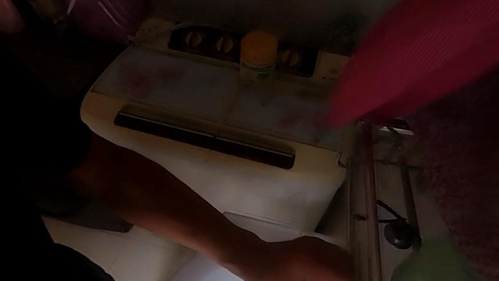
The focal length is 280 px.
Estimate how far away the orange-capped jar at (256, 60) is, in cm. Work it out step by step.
Edge pixels: (258, 30), (258, 84)
Physical size ≈ 16.9 cm
Size in the image = 84 − 30 = 54 px
Depth = focal length × physical size ÷ size in the image = 280 × 16.9 ÷ 54 = 87.6 cm
